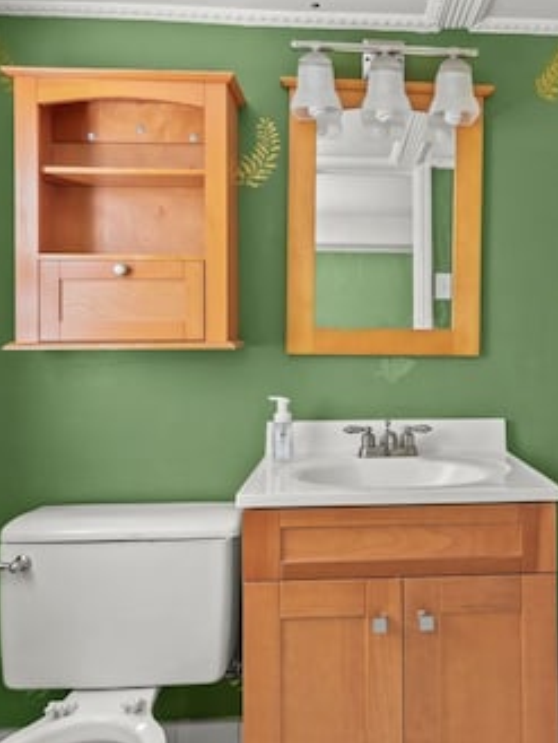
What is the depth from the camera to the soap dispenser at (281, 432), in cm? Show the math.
Edges: (281, 395), (279, 462)
Real size across the line of sight ≈ 18.3 cm
Apparent size = √((281 - 279)² + (462 - 395)²) = 67 px
Focal length ≈ 760 px
Depth = focal length · real size / apparent size = 760 · 18.3 / 67 = 207.6 cm
